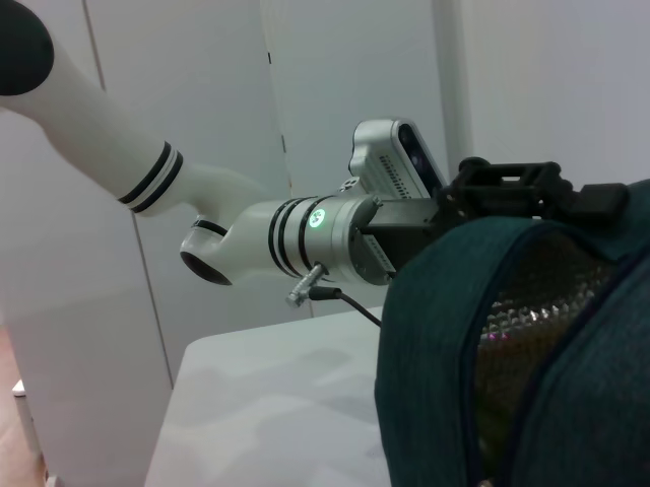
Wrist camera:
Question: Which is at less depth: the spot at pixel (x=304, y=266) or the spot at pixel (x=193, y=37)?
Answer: the spot at pixel (x=304, y=266)

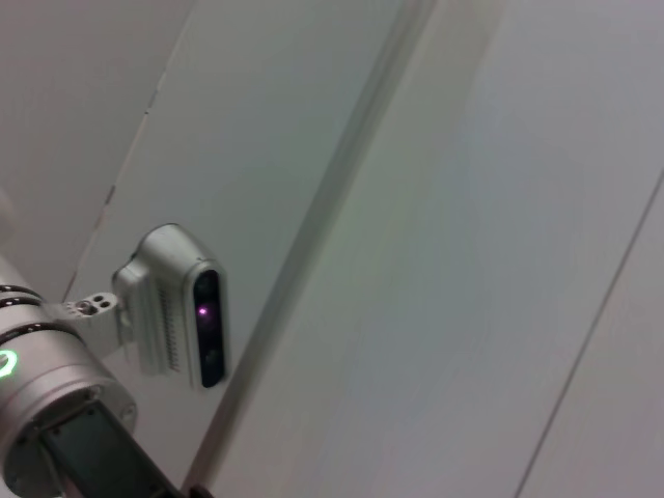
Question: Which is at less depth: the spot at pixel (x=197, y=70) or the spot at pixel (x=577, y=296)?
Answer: the spot at pixel (x=577, y=296)

